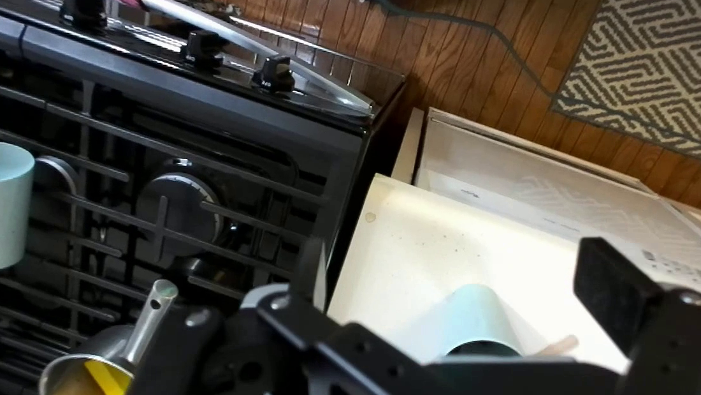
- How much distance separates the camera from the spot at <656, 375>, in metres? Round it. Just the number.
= 0.08
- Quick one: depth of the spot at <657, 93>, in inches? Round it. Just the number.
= 50
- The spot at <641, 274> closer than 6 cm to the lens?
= no
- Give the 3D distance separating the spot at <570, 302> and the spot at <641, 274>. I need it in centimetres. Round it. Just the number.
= 45
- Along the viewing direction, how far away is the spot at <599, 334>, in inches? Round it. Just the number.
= 21
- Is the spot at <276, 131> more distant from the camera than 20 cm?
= yes
